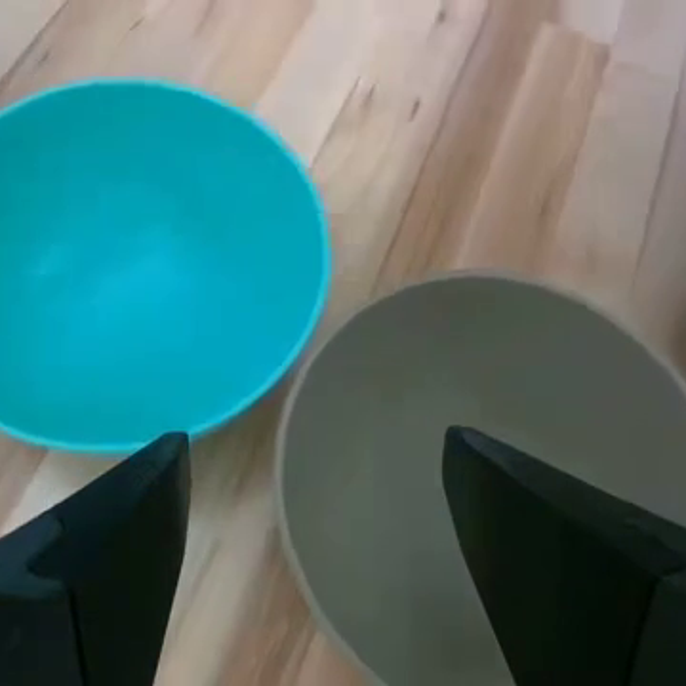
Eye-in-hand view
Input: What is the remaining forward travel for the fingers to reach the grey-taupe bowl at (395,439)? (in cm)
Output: 14.3
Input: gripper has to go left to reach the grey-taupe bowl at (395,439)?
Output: no
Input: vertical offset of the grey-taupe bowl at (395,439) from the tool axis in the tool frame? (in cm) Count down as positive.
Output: 7.3
